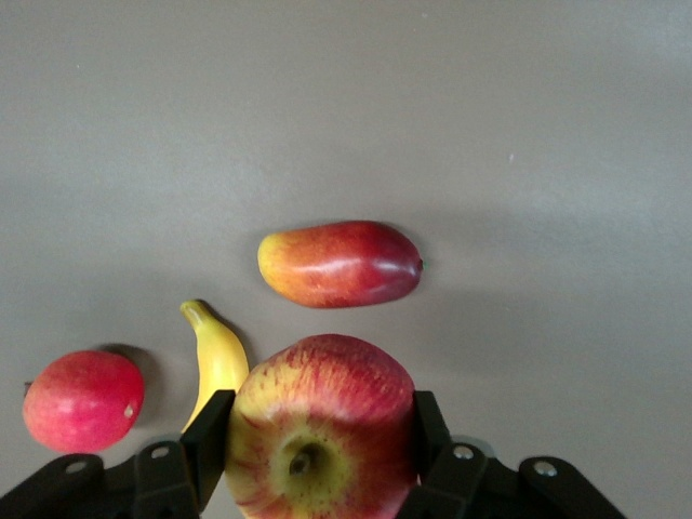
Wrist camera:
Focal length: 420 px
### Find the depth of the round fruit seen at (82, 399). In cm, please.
The camera sees the round fruit seen at (82, 399) at a depth of 29.7 centimetres.

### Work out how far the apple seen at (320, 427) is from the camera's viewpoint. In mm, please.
Seen from the camera, the apple seen at (320, 427) lies at a depth of 132 millimetres.

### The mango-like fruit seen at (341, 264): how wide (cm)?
The width across the mango-like fruit seen at (341, 264) works out to 6.1 centimetres.

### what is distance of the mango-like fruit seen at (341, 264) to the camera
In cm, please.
Along the camera's viewing axis, the mango-like fruit seen at (341, 264) is 29.2 centimetres out.

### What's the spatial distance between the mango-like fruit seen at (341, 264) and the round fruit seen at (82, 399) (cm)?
Going straight from the mango-like fruit seen at (341, 264) to the round fruit seen at (82, 399) covers 20.9 centimetres.

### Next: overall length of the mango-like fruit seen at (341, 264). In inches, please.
In the real world, the longest dimension of the mango-like fruit seen at (341, 264) is about 4.7 inches.

